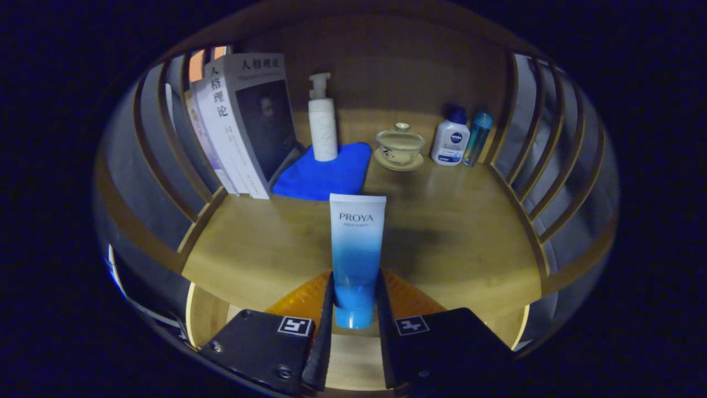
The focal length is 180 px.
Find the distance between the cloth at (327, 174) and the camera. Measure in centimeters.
I'd say 26.4 centimeters.
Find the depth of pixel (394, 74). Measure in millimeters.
213 millimeters or so.
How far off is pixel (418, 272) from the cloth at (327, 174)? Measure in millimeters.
About 199 millimeters apart.
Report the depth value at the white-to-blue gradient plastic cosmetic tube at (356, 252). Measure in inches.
Roughly 4.6 inches from the viewpoint.
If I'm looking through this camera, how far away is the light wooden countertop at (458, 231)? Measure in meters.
The camera is 0.204 meters from the light wooden countertop at (458, 231).
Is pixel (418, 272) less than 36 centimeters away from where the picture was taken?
yes
